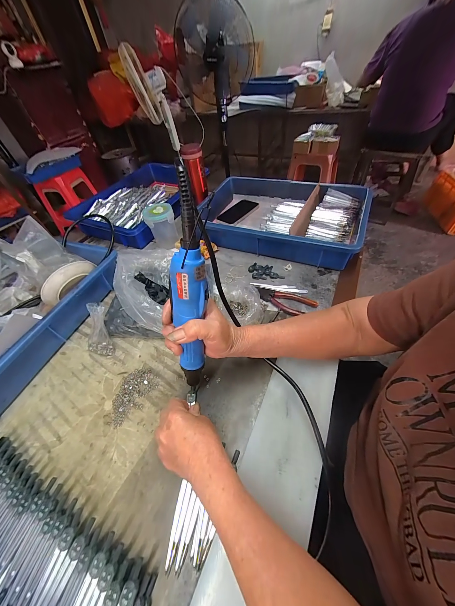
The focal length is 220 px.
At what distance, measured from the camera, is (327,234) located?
1.801ft

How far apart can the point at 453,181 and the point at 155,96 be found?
1.84 m

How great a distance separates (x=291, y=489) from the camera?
0.847 feet

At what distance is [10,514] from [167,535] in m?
0.19

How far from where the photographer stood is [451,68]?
87.0cm

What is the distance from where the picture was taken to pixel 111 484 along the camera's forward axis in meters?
0.29

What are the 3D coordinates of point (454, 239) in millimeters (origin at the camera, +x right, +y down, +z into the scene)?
(1271, -356, 1215)

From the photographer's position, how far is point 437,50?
0.84 metres

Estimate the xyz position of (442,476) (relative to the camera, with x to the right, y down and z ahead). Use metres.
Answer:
(0.173, 0.140, 0.174)

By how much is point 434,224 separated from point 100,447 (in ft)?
6.13

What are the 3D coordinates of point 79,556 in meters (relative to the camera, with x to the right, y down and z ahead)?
(-0.156, 0.268, 0.228)

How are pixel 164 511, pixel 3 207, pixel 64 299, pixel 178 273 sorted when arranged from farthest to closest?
pixel 3 207, pixel 64 299, pixel 164 511, pixel 178 273

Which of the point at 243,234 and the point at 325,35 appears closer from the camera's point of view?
the point at 243,234

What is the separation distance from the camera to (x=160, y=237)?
61.7cm

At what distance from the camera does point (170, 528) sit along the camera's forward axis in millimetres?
258

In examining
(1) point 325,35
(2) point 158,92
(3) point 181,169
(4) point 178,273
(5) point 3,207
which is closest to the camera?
(3) point 181,169

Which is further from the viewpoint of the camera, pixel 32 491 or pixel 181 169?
pixel 32 491

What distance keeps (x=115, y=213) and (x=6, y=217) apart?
1581mm

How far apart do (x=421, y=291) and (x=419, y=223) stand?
61.86 inches

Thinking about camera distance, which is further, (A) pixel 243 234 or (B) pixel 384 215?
(B) pixel 384 215

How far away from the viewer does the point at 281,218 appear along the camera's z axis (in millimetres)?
587

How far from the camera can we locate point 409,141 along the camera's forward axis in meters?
1.08

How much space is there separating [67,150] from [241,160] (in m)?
1.36
